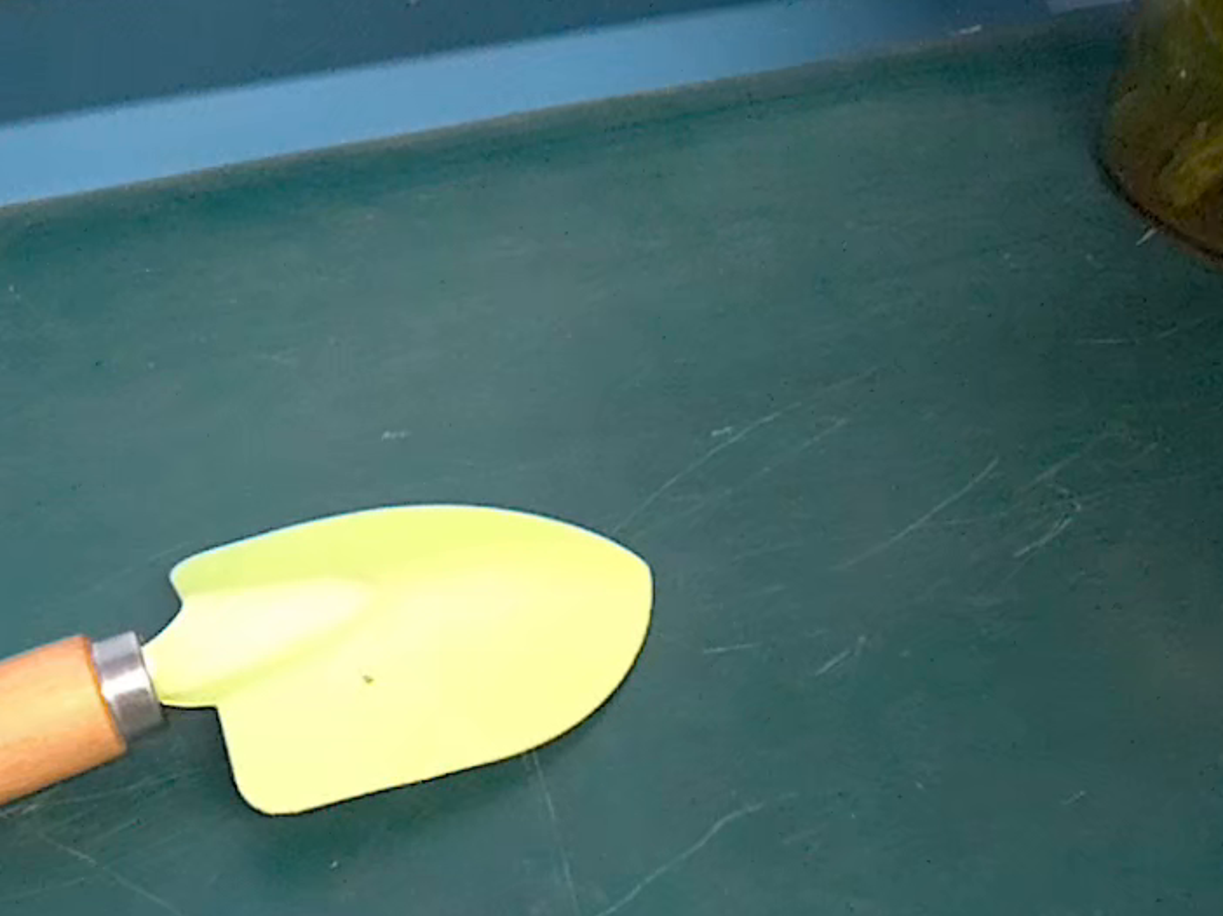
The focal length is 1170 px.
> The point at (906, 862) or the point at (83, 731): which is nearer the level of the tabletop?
The point at (906, 862)
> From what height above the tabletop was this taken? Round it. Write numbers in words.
Eighteen centimetres
